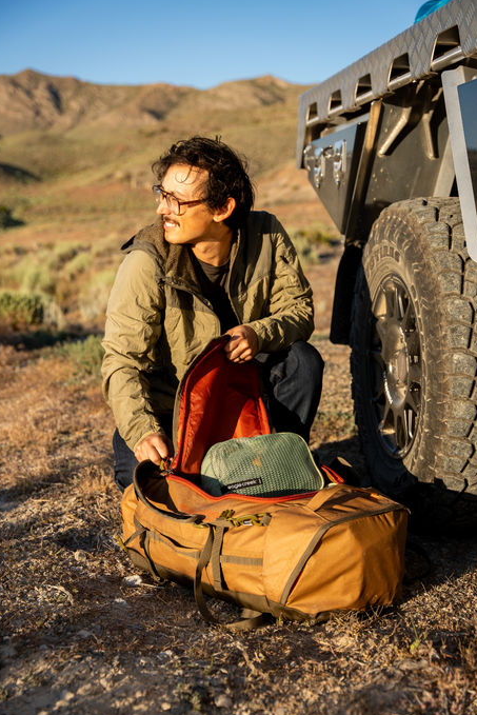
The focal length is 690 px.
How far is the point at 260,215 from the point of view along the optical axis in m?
3.15

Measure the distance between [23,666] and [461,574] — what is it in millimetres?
1411

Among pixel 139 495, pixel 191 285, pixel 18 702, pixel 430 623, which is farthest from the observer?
pixel 191 285

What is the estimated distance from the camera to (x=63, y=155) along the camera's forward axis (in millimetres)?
75994

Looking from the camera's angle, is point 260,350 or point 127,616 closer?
point 127,616

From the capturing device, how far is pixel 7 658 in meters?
1.87

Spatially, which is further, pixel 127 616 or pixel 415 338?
pixel 415 338

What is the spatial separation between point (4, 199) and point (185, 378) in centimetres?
4726

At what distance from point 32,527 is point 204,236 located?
1.43 metres

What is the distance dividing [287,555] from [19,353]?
604 cm

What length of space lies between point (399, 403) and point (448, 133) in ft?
3.63

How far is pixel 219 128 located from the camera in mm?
61073

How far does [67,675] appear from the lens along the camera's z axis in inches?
69.1

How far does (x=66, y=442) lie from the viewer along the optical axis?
13.9 ft

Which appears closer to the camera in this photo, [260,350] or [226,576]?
[226,576]

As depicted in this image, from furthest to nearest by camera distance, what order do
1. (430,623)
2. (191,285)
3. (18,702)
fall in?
(191,285), (430,623), (18,702)

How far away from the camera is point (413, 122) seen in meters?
2.75

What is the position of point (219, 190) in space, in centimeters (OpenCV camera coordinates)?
(-8, -69, 283)

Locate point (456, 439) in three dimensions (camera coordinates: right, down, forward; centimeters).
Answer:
(73, 27, 229)

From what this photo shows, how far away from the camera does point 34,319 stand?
9401mm

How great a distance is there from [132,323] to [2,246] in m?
17.8

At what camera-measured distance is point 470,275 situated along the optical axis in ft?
7.42

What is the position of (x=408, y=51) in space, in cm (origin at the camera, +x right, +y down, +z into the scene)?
(59, -107, 241)
